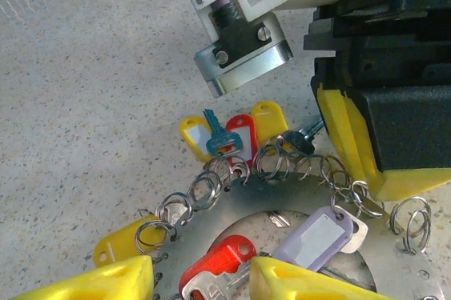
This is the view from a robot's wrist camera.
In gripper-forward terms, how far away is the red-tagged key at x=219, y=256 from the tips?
0.061 meters.

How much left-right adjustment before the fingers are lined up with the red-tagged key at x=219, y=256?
0.010 meters to the right.

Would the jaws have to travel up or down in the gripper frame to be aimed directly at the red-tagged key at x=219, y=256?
Down.

